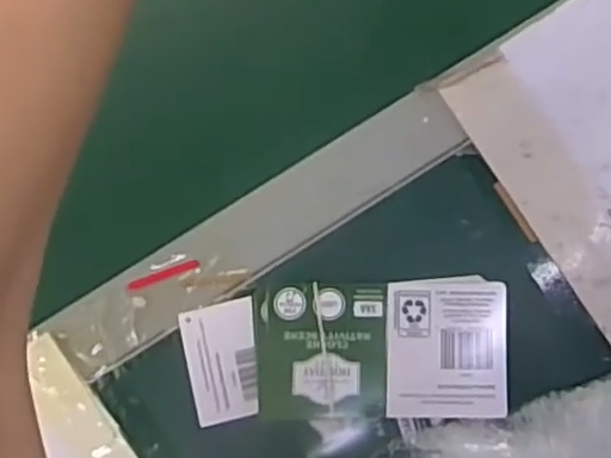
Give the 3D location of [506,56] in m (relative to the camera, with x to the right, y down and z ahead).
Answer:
(0.116, -0.099, 0.421)

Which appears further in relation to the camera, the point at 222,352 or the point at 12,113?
the point at 222,352

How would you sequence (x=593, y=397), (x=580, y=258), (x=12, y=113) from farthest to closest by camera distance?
1. (x=580, y=258)
2. (x=593, y=397)
3. (x=12, y=113)

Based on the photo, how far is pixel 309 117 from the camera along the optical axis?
1.609ft

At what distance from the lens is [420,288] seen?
0.40m

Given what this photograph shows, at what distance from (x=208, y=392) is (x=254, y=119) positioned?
175 mm

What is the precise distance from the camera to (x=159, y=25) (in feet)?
1.51

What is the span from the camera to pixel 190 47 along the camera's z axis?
470mm

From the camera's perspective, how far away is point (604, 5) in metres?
0.42

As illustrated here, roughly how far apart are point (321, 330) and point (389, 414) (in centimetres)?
5.7

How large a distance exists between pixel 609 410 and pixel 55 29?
29.2 cm

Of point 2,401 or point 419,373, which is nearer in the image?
point 2,401

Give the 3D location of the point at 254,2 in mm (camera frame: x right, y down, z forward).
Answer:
(-27, -134, 467)

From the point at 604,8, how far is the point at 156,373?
326 mm

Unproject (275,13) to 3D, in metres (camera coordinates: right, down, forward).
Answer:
(-0.015, -0.129, 0.470)

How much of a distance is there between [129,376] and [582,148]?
28.2cm

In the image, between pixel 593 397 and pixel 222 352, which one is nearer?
pixel 593 397

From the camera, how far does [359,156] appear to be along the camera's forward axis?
0.43 m

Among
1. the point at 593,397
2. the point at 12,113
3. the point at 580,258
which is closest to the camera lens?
the point at 12,113

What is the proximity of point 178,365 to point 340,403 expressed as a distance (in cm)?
9.2

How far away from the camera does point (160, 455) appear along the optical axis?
1.372 feet

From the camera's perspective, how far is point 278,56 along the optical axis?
0.48m

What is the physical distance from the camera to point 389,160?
423 millimetres
